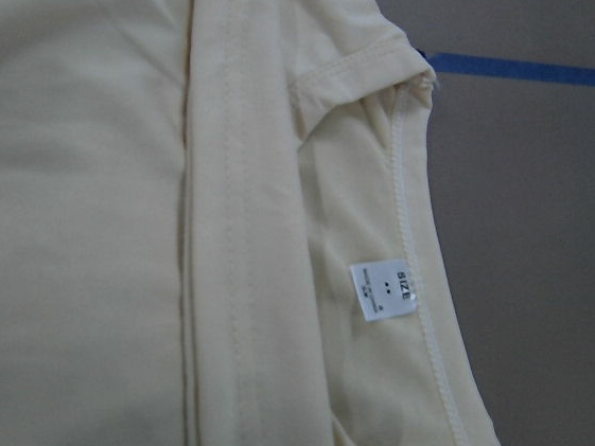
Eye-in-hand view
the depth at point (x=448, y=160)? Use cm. About 21.0 centimetres.
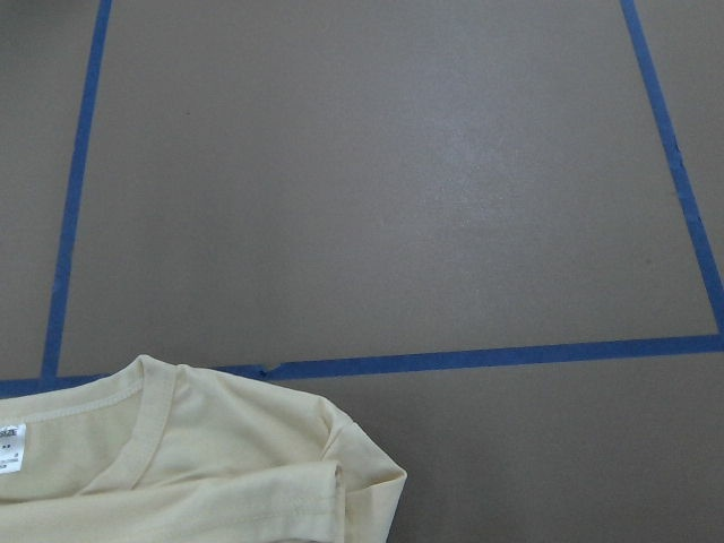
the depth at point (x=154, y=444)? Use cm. About 28.8 centimetres.
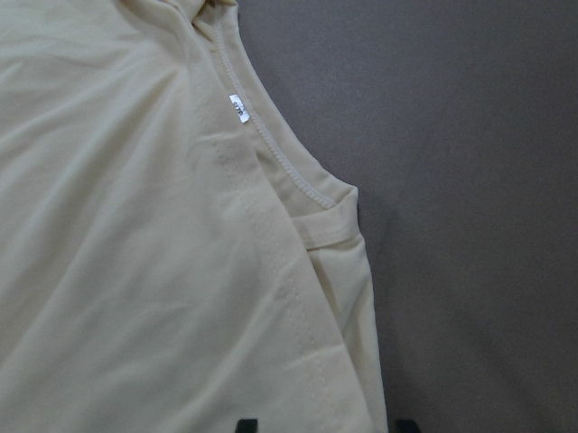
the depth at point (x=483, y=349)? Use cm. About 22.1 centimetres.
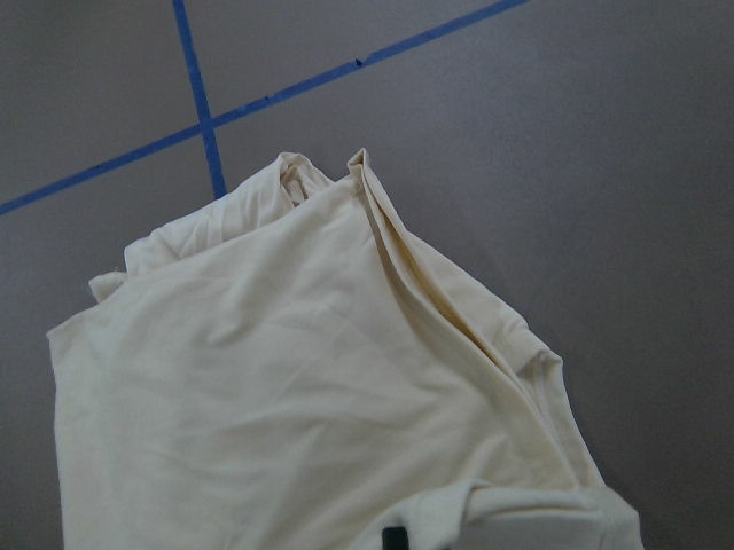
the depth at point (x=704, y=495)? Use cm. About 25.6 centimetres.
